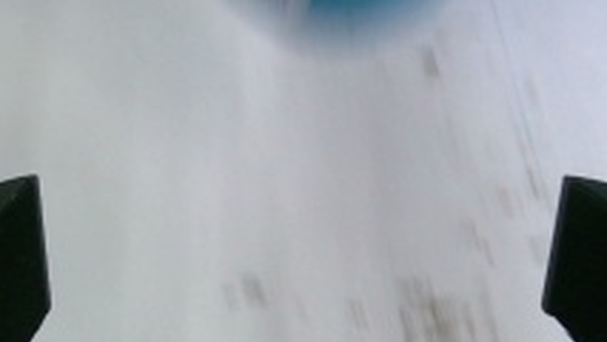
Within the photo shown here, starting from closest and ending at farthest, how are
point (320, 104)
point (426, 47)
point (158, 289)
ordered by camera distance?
point (158, 289)
point (320, 104)
point (426, 47)

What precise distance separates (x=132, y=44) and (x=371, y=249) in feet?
0.497

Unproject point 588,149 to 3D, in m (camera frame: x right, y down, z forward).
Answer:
(0.132, -0.010, 0.305)

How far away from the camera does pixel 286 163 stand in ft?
0.928

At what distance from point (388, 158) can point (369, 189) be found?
0.019 meters

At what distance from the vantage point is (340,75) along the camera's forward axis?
30.6 centimetres

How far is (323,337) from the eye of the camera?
253 mm

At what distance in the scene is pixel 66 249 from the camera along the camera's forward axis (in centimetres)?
25.4

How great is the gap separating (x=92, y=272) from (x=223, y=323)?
0.059 m

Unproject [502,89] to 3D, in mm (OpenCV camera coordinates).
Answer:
(96, -40, 314)

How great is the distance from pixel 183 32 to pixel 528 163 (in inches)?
6.93

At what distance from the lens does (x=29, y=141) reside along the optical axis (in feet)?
0.892

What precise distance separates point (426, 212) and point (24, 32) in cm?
21.2

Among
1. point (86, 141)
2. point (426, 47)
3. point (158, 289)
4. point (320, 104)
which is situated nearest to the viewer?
point (158, 289)

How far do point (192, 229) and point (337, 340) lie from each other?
3.00 inches

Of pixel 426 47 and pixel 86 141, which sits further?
pixel 426 47

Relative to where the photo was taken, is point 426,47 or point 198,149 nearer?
point 198,149

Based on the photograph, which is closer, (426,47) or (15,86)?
(15,86)

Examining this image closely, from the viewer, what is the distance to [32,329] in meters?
0.090

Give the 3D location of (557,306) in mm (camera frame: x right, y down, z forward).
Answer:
(40, 22, 103)

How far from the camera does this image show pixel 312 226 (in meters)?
0.272

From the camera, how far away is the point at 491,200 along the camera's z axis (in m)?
0.288

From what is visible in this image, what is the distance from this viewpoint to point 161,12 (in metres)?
0.309
